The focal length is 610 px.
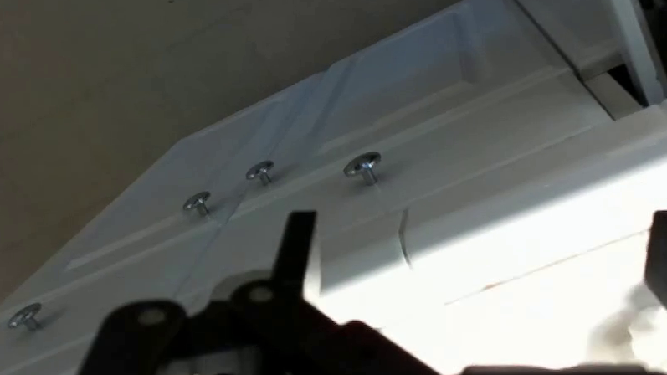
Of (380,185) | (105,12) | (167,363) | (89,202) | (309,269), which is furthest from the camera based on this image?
(89,202)

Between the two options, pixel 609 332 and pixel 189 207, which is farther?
pixel 189 207

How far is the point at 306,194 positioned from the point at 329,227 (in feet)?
0.357

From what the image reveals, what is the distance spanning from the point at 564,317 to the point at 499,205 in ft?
0.247

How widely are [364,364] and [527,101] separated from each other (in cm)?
39.4

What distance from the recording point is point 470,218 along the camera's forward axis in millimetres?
323

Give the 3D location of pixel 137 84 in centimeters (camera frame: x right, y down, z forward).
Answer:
(-42.7, -22.6, 136.3)

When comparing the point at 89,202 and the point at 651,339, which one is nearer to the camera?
the point at 651,339

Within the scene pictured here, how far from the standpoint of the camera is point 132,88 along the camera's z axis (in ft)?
4.490

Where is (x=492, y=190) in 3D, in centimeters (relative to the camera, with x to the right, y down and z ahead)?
(8.8, 0.2, 33.4)

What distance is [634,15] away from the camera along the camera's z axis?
352mm

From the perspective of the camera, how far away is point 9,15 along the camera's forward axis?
1352 mm

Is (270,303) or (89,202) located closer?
(270,303)

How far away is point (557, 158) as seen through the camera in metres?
0.329

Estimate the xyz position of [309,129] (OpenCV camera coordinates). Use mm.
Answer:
(-30, -73, 766)

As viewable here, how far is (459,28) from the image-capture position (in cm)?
85.3

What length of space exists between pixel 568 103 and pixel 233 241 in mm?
284

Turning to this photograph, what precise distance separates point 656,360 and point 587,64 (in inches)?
8.73

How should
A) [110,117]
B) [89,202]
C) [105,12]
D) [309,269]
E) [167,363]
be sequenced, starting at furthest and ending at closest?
[89,202], [110,117], [105,12], [309,269], [167,363]

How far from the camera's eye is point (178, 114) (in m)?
1.375

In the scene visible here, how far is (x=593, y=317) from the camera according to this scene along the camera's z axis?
1.086 feet

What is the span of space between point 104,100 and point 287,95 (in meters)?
0.505

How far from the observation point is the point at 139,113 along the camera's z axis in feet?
4.565
